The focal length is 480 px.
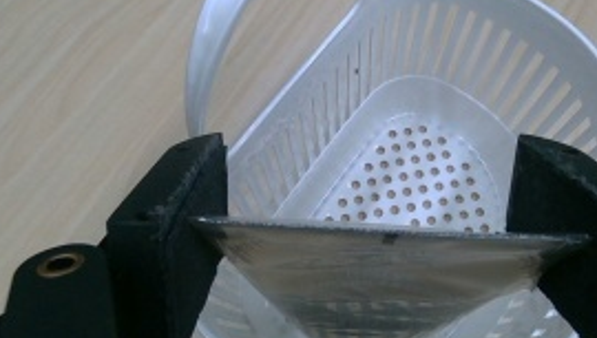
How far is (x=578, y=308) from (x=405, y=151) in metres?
0.180

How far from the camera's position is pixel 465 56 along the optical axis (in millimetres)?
211

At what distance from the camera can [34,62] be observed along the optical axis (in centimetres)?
29.9

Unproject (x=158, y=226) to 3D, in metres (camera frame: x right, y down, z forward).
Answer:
(-0.020, 0.008, 0.070)

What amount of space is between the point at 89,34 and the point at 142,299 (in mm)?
276

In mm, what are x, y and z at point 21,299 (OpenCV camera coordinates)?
(-35, 16, 64)

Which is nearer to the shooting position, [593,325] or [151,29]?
[593,325]

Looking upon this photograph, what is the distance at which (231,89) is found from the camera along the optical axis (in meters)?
0.282

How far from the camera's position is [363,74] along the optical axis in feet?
0.691

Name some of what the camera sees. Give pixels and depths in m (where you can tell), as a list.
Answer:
- basket (567, 91): 0.176 m
- thin grey sheet (379, 272)

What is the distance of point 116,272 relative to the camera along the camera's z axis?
72mm

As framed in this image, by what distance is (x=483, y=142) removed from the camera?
24.2 cm

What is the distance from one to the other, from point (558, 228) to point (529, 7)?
11.7 cm

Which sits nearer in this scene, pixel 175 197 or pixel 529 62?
pixel 175 197

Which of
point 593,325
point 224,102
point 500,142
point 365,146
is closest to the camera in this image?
point 593,325

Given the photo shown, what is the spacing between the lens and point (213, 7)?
0.364 feet

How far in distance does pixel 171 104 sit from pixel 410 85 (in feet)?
0.449

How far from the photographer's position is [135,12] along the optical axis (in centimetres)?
30.8
